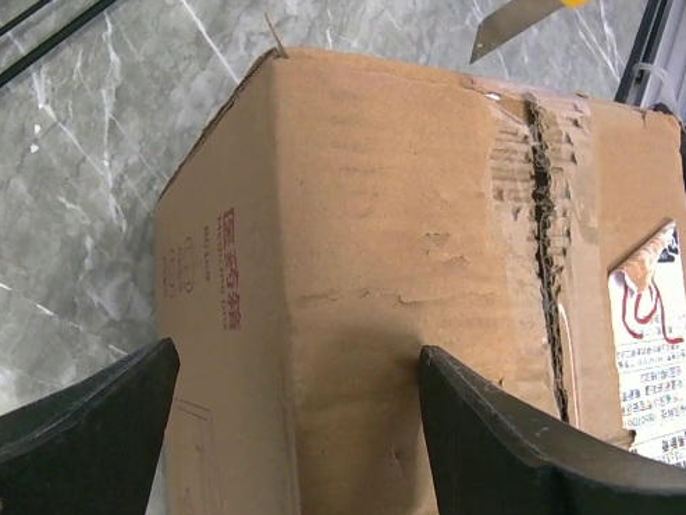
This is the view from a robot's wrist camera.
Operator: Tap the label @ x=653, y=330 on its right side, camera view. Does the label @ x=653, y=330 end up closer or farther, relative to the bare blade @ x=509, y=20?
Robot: Closer.
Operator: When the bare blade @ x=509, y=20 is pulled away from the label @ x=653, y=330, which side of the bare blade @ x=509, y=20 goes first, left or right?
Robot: Left.
